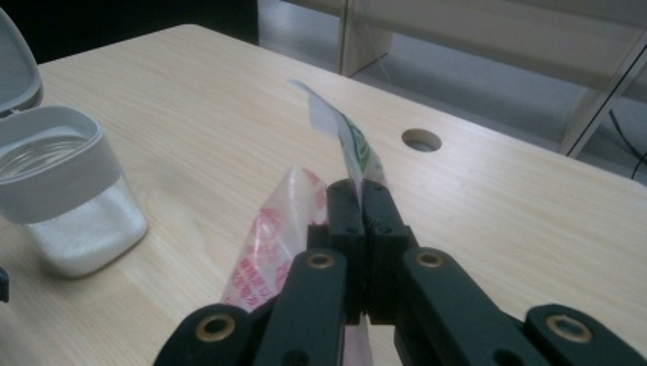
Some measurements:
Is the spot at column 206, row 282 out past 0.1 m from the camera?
Yes

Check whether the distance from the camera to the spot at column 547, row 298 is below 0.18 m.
No

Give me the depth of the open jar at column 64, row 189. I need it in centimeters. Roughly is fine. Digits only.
21

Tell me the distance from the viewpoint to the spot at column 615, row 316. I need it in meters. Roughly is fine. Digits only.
0.26

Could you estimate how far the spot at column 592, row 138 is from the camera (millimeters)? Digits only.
1482

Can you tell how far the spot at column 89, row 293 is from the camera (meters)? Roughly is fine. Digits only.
0.25

